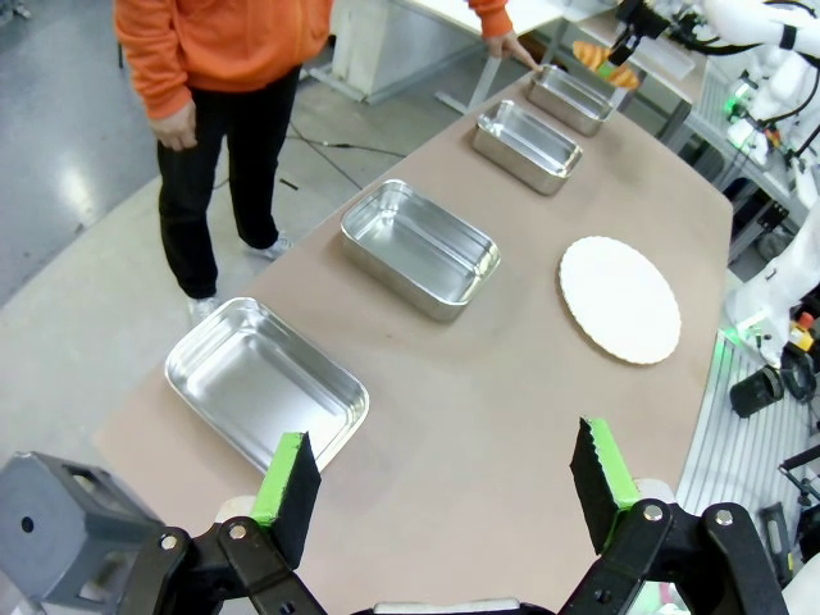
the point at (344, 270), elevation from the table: 0.0 cm
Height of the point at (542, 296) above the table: 0.0 cm
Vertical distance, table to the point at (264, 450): 1.9 cm
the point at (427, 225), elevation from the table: 2.8 cm
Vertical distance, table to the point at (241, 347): 1.8 cm
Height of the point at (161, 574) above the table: 36.7 cm
